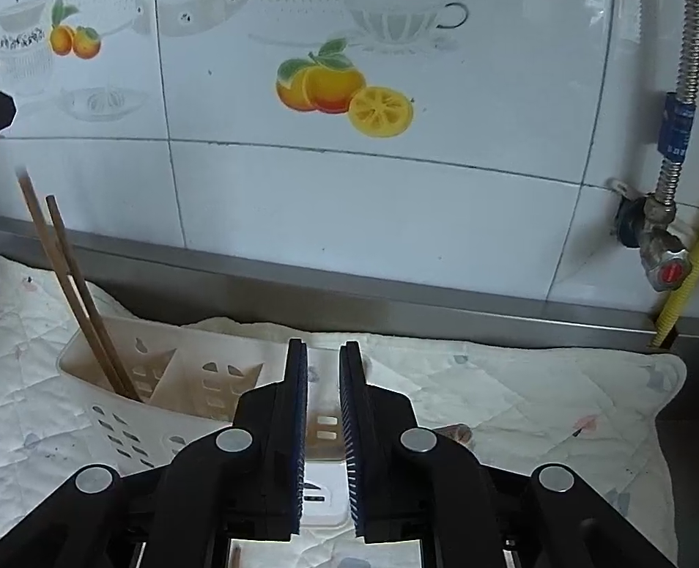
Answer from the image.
Is it more than 200 mm from the camera to the cream utensil holder at (x=173, y=386)?
A: Yes
B: No
=> A
What is the true 3D distance from the cream utensil holder at (x=173, y=386) to the quilted mat at (x=500, y=401)?
A: 277 mm
B: 163 mm
=> A
How far does the camera sit from the quilted mat at (x=500, y=401)?
A: 606 mm
B: 954 mm
C: 385 mm
=> C
Checking: how far is the point at (x=5, y=427) from my camera right now?
A: 335 mm
B: 165 mm
=> A
How much distance separates the camera from the point at (x=361, y=513)?
A: 36 mm
B: 71 mm
=> B
Need depth of the point at (x=515, y=13) from the camera.
A: 99 mm
B: 239 mm
C: 154 mm
=> B
